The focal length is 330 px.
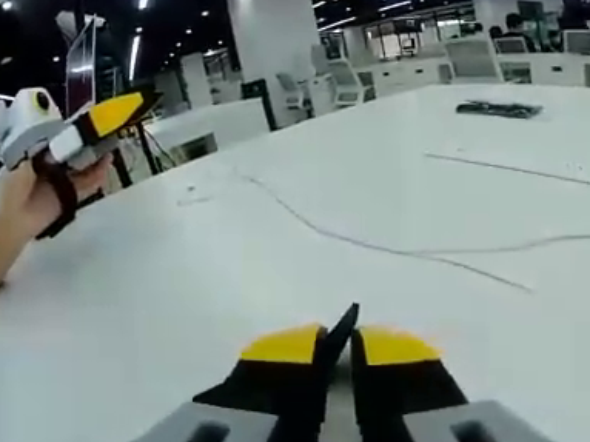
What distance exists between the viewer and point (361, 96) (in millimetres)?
3144

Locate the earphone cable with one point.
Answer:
[495, 251]

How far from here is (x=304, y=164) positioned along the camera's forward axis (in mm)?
432

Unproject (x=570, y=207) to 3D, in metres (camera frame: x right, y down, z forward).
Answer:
(0.197, -0.005, 0.173)

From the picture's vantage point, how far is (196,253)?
270 mm

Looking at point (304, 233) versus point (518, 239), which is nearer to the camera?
point (518, 239)

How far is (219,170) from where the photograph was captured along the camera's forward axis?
1.722 feet

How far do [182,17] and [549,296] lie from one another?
20.956 ft

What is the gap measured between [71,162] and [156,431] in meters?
0.286

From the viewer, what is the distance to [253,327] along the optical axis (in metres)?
0.173

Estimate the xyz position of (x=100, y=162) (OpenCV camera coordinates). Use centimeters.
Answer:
(-21.3, -5.7, 30.5)

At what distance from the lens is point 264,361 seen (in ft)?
0.303

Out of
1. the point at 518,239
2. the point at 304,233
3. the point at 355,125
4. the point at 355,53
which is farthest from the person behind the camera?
the point at 355,53

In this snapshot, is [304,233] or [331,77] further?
[331,77]

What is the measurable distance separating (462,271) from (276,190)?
239 millimetres

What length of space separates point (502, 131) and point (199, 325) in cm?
41.4

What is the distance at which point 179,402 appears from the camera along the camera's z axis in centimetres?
13.3

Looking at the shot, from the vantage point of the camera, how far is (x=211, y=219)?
1.083 ft
